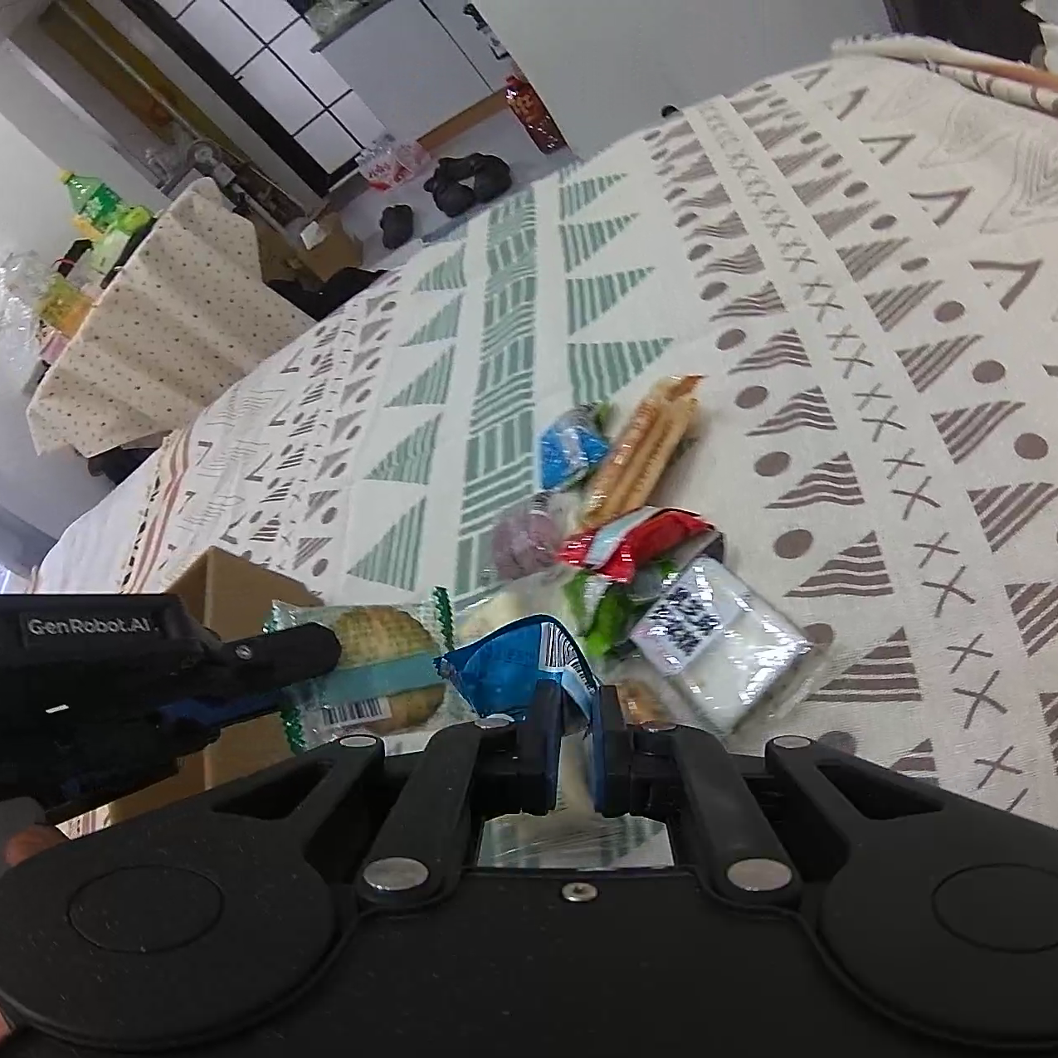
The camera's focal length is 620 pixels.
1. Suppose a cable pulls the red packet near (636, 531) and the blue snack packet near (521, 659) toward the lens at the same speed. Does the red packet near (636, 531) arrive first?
No.
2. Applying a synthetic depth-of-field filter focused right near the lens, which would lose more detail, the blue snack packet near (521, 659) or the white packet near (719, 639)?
The white packet.
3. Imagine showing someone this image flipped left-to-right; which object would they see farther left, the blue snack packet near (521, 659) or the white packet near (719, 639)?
The white packet.
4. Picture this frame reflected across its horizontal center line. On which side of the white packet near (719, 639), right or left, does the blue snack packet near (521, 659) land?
Left.
